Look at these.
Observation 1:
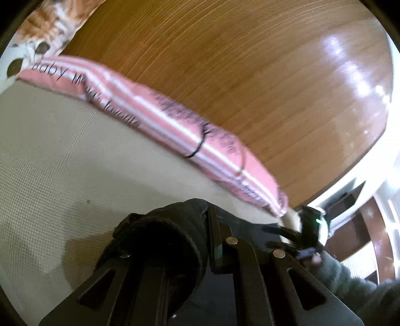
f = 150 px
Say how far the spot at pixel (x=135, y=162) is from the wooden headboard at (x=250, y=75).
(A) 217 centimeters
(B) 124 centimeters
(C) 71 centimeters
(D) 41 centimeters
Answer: D
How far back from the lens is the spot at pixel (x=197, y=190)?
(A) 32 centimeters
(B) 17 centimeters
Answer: A
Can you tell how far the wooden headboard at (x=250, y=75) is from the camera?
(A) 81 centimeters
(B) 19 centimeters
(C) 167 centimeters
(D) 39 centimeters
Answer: D
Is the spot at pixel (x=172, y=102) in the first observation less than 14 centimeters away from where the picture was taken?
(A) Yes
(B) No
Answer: B
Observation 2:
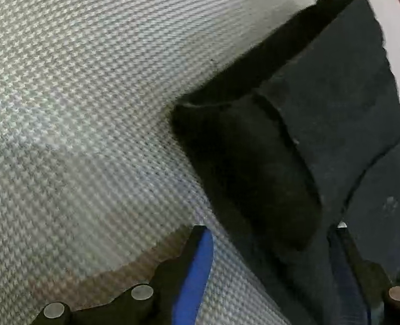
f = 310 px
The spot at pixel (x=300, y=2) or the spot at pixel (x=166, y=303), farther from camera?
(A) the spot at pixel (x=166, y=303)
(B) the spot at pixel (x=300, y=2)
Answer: B
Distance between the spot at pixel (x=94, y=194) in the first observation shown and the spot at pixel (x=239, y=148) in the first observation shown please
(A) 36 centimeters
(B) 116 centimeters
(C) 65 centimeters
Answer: A
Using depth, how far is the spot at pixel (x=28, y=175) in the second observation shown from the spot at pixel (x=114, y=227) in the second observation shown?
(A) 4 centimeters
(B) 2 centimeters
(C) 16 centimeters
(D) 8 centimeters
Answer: A
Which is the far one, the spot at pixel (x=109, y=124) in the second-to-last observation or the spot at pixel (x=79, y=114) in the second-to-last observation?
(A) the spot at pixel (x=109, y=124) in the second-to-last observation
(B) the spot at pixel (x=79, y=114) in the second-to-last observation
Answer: A
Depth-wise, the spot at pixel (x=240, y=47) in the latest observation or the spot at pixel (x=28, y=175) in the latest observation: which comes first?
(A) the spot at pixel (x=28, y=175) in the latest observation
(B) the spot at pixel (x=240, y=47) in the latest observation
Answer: A
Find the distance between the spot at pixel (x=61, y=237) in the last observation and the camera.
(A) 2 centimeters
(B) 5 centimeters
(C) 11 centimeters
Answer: C
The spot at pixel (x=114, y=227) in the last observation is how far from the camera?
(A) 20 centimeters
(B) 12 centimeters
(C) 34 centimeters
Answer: B
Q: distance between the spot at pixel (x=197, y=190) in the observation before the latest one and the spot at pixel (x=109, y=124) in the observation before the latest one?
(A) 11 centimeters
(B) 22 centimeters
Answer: B
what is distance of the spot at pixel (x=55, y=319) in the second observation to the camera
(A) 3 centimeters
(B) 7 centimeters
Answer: B
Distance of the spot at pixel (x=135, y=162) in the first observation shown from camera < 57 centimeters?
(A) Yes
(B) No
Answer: A
